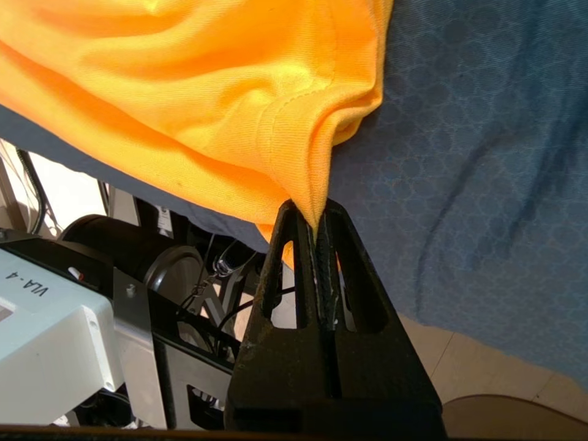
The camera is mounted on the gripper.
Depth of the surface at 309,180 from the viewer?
It's 11.5 centimetres away.
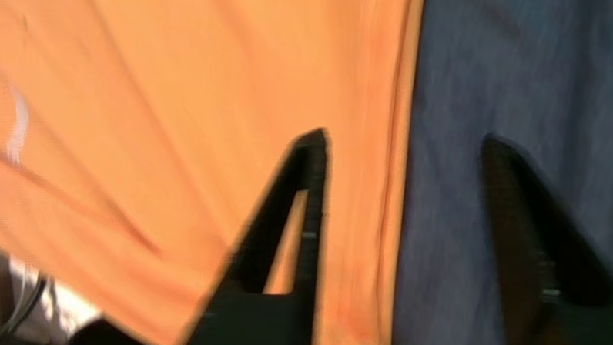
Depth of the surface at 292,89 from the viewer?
It's 18.8 centimetres away.
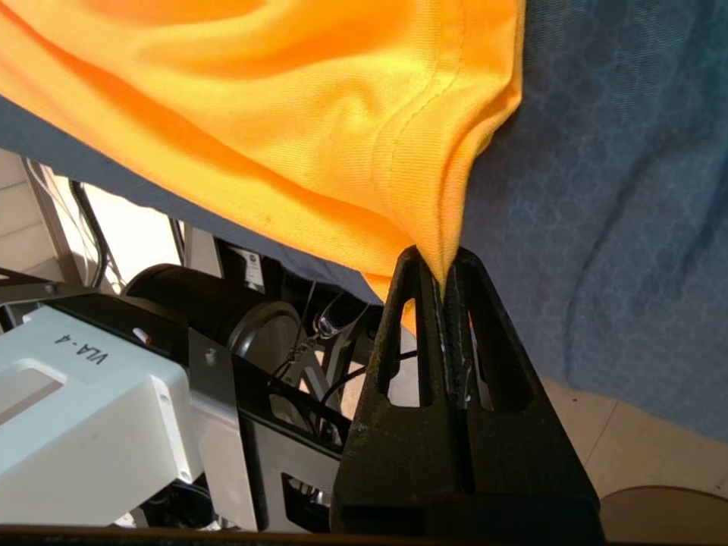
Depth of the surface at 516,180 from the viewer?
It's 13.8 centimetres away.
